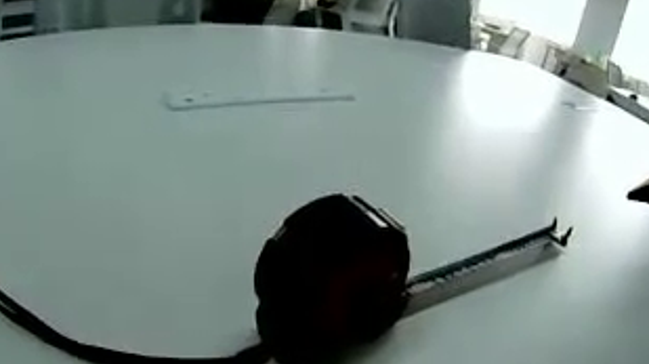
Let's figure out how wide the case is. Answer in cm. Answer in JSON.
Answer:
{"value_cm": 8.5}
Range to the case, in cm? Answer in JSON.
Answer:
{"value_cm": 21.2}
